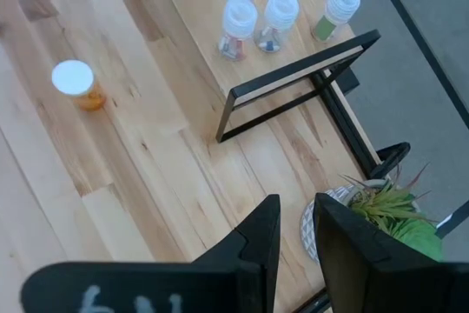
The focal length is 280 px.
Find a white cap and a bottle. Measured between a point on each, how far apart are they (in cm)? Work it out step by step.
White cap: pixel (71, 74), depth ≈ 34.5 cm
Bottle: pixel (276, 33), depth ≈ 30.2 cm
Gap across the image ≈ 25.3 cm
Depth gap = 34.5 − 30.2 = 4.3 cm
Distance = √(gap across the image² + depth gap²) = √(25.3² + 4.3²) = 25.7 cm
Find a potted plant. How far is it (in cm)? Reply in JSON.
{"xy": [382, 201], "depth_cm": 31.9}
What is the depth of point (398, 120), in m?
1.490
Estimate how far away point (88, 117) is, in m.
0.401
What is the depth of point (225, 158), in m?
0.443
